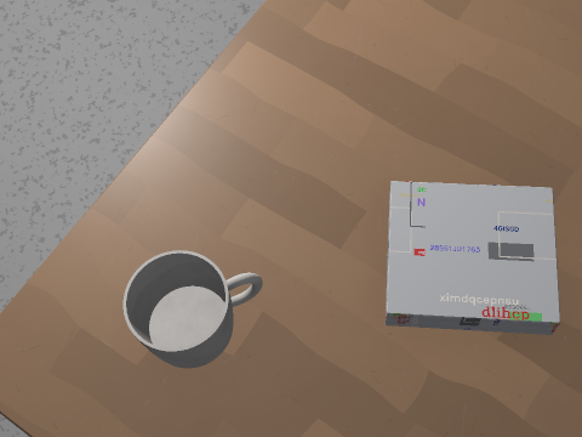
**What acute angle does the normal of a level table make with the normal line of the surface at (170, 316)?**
0°

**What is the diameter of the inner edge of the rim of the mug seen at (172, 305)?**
0.089 meters

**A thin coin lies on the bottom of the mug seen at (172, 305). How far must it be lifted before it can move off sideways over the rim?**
0.072 meters

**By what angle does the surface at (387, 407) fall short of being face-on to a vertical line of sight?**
0°

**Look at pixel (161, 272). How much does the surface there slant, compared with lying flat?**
87°

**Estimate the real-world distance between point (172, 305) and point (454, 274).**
0.273 meters

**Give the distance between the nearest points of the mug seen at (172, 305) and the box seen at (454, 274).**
0.117 meters

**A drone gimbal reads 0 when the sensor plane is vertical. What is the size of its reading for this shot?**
65°

